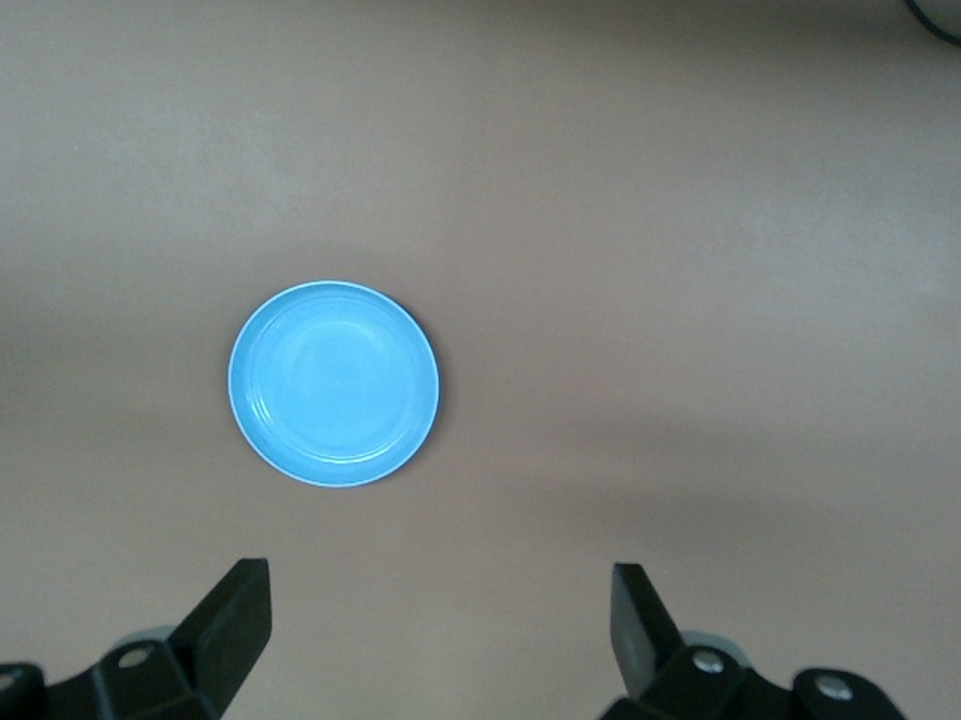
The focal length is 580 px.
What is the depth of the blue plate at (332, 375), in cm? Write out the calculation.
Real size ≈ 19.9 cm
Opposite edges: (233, 350), (434, 417)
Size in pixels = √((434 - 233)² + (417 - 350)²) = 212 px
Distance from the camera = focal length · real size / size in pixels = 580 · 19.9 / 212 = 54.4 cm
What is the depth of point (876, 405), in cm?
58.2
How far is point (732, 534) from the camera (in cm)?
59.8
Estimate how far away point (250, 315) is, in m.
0.559
